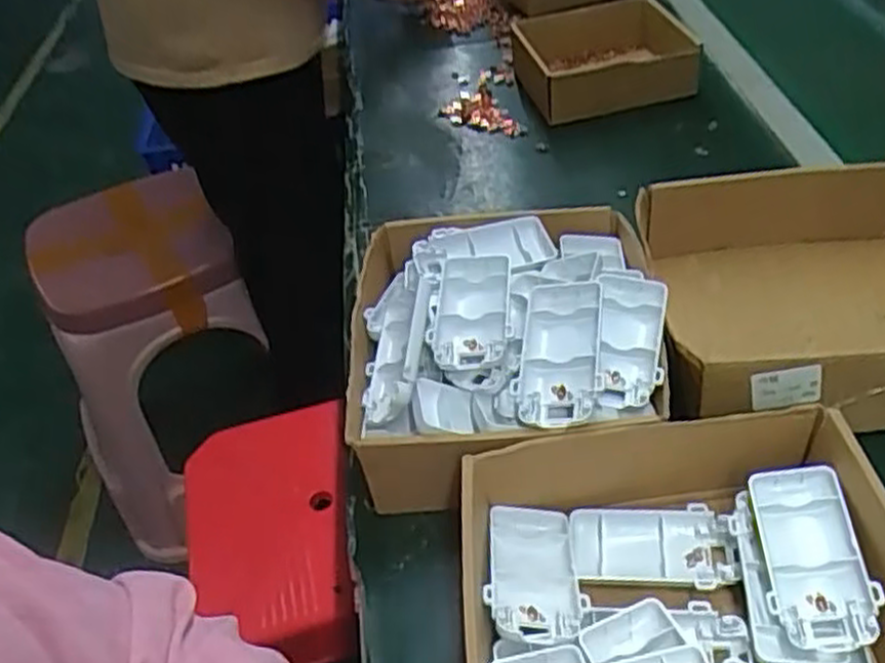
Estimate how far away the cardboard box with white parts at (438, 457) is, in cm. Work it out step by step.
Endpoints: (346, 386), (669, 386)
Real span: about 21.1 cm
Apparent span = 669 - 346 = 323 px
Focal length: about 810 px
Depth = focal length * real span / apparent span = 810 * 21.1 / 323 = 52.9 cm
